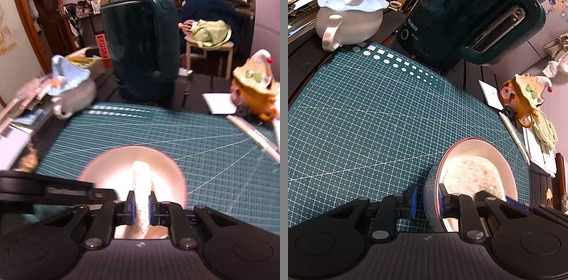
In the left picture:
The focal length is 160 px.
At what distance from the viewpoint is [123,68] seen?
12.19 inches

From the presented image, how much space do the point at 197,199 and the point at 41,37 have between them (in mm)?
3195

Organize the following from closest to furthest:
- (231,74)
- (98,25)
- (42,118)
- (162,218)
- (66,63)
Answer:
(162,218) < (66,63) < (42,118) < (231,74) < (98,25)

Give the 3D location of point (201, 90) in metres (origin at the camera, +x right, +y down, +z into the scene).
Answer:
(0.149, -0.122, 0.358)

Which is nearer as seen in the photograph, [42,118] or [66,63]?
[66,63]

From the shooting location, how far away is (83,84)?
1.043ft

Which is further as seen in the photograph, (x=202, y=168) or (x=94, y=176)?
(x=202, y=168)

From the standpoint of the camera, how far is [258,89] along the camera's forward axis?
0.23 m

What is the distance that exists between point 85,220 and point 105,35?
0.33 metres

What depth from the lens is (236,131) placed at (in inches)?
10.17

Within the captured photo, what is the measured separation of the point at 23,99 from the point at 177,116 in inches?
15.56

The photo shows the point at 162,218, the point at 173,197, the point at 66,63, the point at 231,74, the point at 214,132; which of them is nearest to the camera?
the point at 162,218

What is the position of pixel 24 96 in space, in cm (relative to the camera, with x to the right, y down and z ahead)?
(-31.0, -12.9, 34.1)

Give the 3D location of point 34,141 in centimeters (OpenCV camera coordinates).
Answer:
(-25.4, -0.4, 32.6)

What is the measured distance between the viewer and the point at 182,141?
10.24 inches

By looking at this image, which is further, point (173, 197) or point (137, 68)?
point (137, 68)

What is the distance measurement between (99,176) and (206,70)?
1622 mm

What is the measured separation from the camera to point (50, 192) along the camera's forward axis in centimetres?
9.4

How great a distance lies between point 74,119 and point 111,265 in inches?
13.54

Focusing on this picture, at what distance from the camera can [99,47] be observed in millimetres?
1921

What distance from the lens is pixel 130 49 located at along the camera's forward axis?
0.882 ft

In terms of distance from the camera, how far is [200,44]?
856 millimetres

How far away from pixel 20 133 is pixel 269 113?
58.1cm
